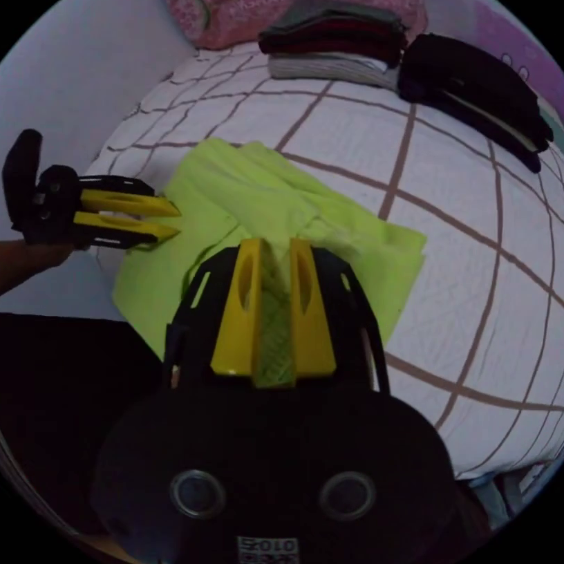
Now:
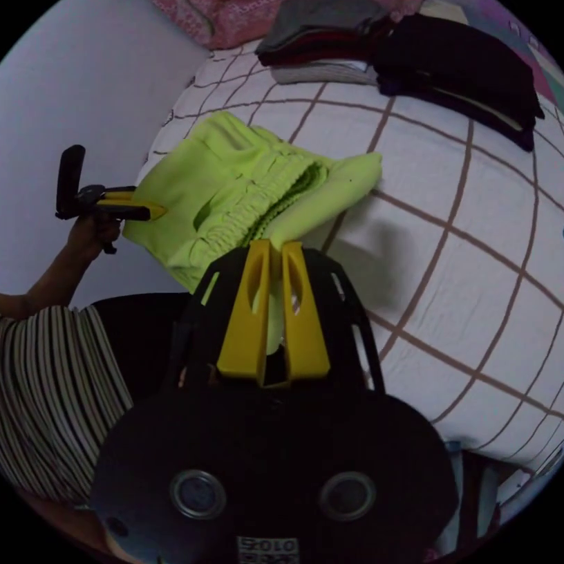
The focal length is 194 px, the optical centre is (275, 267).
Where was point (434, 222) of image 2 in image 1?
[486, 243]
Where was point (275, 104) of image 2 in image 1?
[268, 96]
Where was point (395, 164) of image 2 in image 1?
[435, 170]
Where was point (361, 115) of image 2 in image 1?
[383, 114]
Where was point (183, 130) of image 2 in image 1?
[147, 124]
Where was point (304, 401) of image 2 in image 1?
on the gripper
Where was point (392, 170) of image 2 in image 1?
[433, 177]
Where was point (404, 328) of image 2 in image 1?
[465, 382]
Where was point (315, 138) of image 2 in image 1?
[328, 130]
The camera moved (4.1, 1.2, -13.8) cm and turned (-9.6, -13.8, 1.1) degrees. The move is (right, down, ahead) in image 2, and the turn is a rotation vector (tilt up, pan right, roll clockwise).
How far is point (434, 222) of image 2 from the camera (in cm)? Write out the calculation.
Same point in image 1: (486, 243)
Lens distortion: too large to triangulate
Estimated depth ≈ 20.7 cm
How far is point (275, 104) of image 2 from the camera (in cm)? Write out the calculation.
Same point in image 1: (268, 96)
Lens distortion: too large to triangulate
Estimated depth ≈ 35.1 cm
